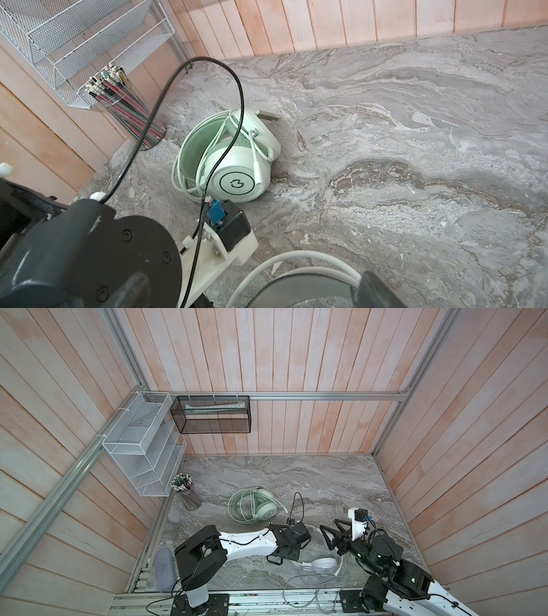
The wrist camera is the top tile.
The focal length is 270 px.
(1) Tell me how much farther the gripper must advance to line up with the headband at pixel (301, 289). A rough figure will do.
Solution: That'd be 13cm.
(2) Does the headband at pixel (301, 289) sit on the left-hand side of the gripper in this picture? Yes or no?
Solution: no
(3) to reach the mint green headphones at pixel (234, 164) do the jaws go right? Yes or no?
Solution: no
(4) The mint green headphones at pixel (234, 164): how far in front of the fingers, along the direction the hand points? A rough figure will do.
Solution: It's 25cm.
